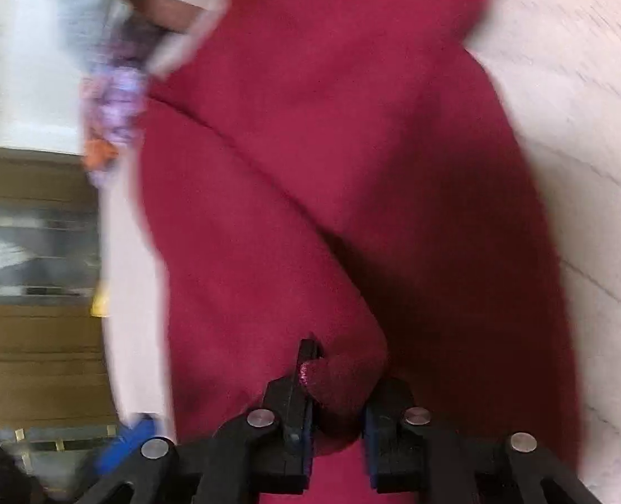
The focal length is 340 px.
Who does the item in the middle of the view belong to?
I can't tell who owns it from a photo.
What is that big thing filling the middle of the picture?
A piece of dark red fabric
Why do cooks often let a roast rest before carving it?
Resting lets the juices settle back into the meat so fewer run out when it's cut.
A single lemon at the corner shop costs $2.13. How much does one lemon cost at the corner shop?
One lemon costs $2.13 at the corner shop.
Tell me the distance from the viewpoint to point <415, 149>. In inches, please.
4.5
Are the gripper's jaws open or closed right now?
The gripper looks mostly closed, with its jaws pinching some material between them.
